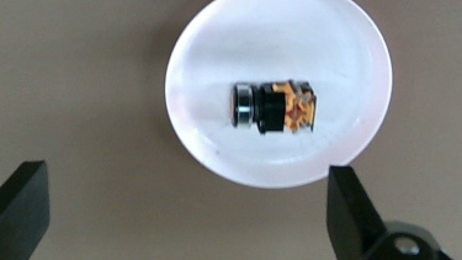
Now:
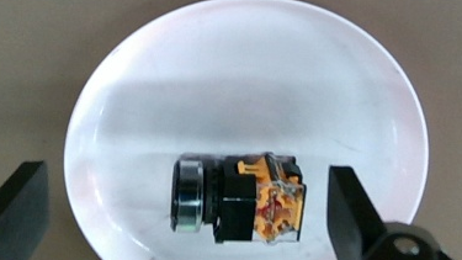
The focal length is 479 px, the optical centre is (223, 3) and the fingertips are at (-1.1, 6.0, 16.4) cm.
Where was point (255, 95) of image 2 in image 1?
[281, 42]
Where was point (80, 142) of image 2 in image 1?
[173, 77]
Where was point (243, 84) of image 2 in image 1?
[274, 35]
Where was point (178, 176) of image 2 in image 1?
[236, 94]
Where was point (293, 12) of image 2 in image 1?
out of view
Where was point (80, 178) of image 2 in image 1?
[173, 100]
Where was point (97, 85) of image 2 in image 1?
[183, 42]
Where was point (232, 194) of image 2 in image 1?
[270, 104]
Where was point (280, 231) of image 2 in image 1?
[300, 125]
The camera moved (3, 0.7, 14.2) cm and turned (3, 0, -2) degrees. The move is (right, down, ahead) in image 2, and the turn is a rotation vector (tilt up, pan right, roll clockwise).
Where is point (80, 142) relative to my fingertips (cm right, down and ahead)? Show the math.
Match in image 1: (173, 77)
Lens distortion: small
Without the rotation = (173, 77) rotated by (-3, 0, 2) degrees = (170, 101)
Parallax in x = 170 - 80 = 90 px
Pixels from centre = 170 - 223 = -53 px
Depth = (focal length × move right - pixels from centre × move ahead) / parallax = (479 × 3 - (-53) × 14.2) / 90 = (1437 - (-752.6)) / 90 = 2189.6 / 90 = 24.3 cm
Right of the camera = (x - centre x) × depth / focal length = (80 - 223) × 24.3 / 479 = -7.3 cm
Down from the camera = (y - centre y) × depth / focal length = (142 - 3) × 24.3 / 479 = 7.1 cm
Offset = (right, down, depth) - fingertips = (-7.3, 7.1, 24.3) - (-1.1, 6.0, 16.4) = (-6.2, 1.1, 7.9) cm
Between the fingers? no
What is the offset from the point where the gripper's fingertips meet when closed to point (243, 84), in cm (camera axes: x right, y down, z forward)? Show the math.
Match in image 1: (274, 35)
Lens distortion: small
Without the rotation = (274, 35) rotated by (-3, 0, 2) degrees = (273, 62)
Parallax in x = 273 - 243 = 30 px
Pixels from centre = 273 - 223 = 50 px
Depth = (focal length × move right - pixels from centre × move ahead) / parallax = (479 × 3 - 50 × 14.2) / 30 = (1437 - 710) / 30 = 727 / 30 = 24.2 cm
Right of the camera = (x - centre x) × depth / focal length = (243 - 223) × 24.2 / 479 = 1.0 cm
Down from the camera = (y - centre y) × depth / focal length = (84 - 3) × 24.2 / 479 = 4.1 cm
Offset = (right, down, depth) - fingertips = (1.0, 4.1, 24.2) - (-1.1, 6.0, 16.4) = (2.1, -1.9, 7.8) cm
Between the fingers? no
